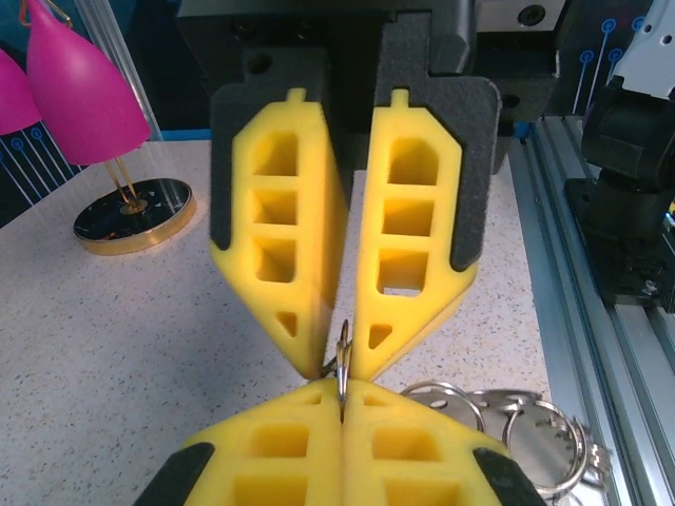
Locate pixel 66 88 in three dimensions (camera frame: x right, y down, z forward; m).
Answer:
(-0.225, -0.137, 0.337)

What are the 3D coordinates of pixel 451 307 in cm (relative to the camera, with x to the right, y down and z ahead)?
(2.6, 1.2, 9.2)

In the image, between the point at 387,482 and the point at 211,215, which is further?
the point at 211,215

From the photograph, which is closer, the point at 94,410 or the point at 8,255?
the point at 94,410

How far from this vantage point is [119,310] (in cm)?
42.2

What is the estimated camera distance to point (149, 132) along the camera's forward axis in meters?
0.404

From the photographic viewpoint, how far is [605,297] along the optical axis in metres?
0.355

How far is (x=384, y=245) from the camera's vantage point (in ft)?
0.289

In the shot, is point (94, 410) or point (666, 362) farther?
point (94, 410)

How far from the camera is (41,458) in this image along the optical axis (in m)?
0.305

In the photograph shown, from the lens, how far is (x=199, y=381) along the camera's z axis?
341 mm

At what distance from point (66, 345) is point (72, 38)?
27.5 centimetres

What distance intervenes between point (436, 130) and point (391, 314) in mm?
40

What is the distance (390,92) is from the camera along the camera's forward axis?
88 millimetres

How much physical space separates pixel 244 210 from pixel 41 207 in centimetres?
68.6

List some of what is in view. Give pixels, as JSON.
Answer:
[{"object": "keyring", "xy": [342, 348]}]

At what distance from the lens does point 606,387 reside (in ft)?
0.982

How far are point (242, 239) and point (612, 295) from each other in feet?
1.197
